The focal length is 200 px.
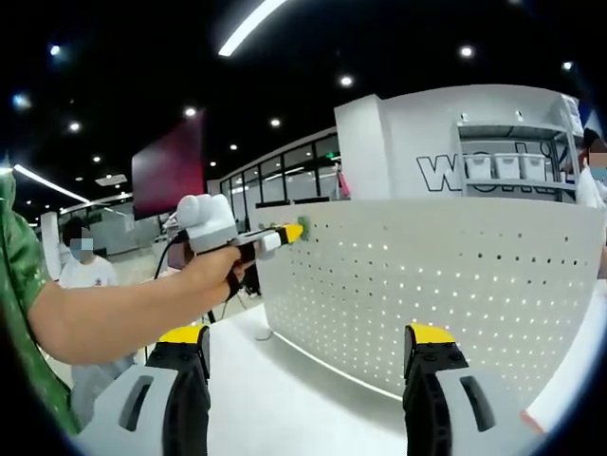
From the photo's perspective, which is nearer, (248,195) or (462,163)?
(462,163)

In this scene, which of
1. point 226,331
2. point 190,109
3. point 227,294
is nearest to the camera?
point 227,294

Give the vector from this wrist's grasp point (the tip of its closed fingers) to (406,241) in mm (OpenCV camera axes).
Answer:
(115, -47, 106)

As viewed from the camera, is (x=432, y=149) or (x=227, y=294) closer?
(x=227, y=294)

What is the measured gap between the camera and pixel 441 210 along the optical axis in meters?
0.193

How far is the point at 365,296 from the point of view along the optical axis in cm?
29.5

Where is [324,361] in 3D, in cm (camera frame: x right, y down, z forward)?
(4.2, 29.7, 40.4)

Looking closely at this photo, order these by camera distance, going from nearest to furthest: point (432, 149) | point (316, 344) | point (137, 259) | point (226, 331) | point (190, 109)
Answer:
1. point (316, 344)
2. point (226, 331)
3. point (432, 149)
4. point (190, 109)
5. point (137, 259)

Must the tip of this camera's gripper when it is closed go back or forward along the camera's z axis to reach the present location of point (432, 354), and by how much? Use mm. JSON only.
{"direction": "back", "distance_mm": 63}

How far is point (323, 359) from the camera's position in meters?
0.405

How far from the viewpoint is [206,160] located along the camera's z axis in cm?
58.5

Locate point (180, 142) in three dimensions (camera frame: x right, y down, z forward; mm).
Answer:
(-478, -349, 591)

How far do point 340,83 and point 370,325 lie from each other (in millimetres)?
3215

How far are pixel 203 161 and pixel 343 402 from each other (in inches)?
30.26

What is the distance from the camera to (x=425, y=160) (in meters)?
2.104

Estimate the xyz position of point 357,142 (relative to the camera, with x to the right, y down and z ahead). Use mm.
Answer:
(685, -1268, 2471)

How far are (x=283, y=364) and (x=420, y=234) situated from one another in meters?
0.429

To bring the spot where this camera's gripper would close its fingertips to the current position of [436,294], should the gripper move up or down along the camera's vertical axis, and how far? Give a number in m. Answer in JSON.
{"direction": "down", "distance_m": 0.020}

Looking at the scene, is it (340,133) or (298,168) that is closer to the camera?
(340,133)

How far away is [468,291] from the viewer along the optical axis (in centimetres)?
17.7

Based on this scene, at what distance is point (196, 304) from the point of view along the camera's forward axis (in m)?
0.209

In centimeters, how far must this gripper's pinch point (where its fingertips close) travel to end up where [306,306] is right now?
29.9

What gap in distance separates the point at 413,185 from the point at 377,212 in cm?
249.8

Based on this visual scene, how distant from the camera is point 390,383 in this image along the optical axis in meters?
0.276

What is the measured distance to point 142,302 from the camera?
6.55 inches

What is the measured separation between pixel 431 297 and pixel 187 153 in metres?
0.795

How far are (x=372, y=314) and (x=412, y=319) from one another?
6.9 centimetres
